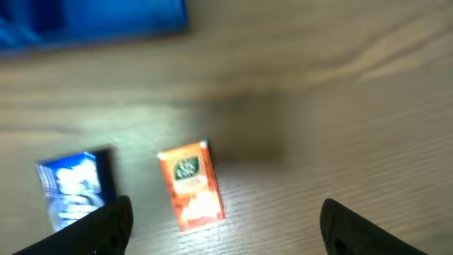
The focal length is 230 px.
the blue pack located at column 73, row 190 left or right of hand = left
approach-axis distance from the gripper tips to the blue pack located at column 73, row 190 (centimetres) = 5
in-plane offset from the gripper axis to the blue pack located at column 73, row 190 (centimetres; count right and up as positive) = [-12, -4]
